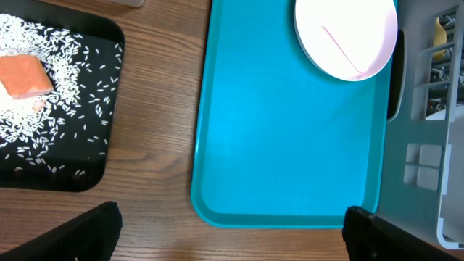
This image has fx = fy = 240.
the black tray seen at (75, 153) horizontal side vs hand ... Left.
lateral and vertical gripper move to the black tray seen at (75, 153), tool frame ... 184 millimeters to the left / 71 millimeters down.
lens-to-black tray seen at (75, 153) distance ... 273 millimeters.
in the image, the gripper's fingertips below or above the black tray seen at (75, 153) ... Below.
